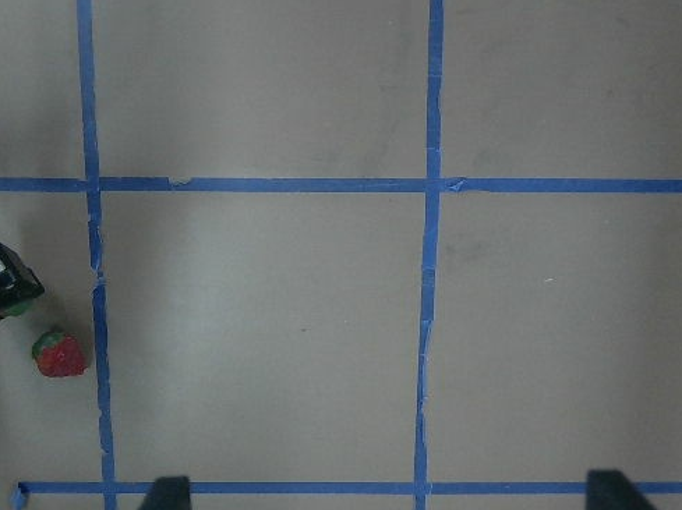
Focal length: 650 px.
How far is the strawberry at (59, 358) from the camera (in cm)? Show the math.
Real size ~ 3.4 cm
Opposite edges: (47, 332), (67, 375)
Size in the image = sqrt((67 - 47)**2 + (375 - 332)**2) = 47 px
Distance = focal length * real size / size in the image = 650 * 3.4 / 47 = 47.0 cm
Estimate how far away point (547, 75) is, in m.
0.454
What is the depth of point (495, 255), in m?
0.477
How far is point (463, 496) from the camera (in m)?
0.509
